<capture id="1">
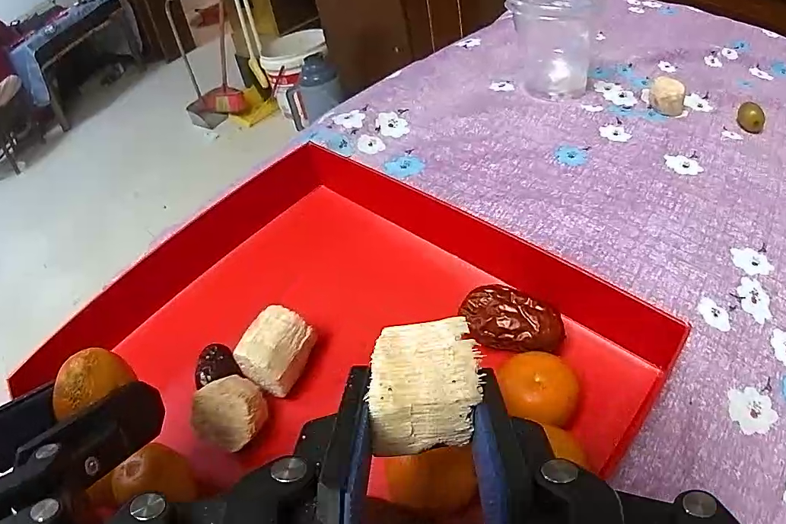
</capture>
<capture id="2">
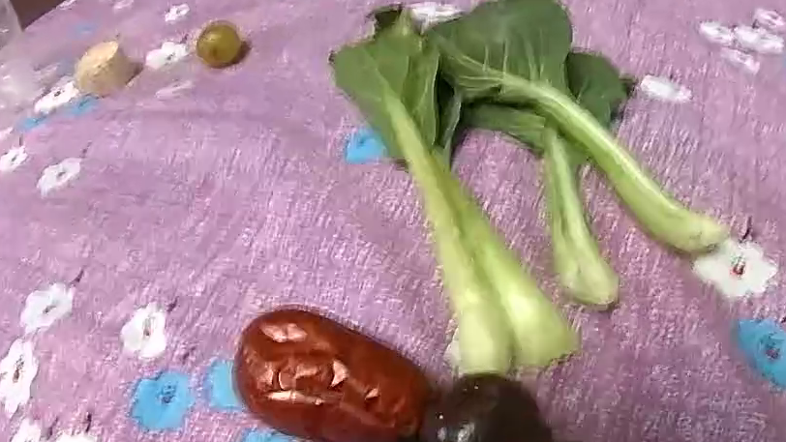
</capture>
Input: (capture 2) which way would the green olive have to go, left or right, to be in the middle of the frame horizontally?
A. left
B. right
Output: B. right
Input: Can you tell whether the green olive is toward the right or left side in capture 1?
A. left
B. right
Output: B. right
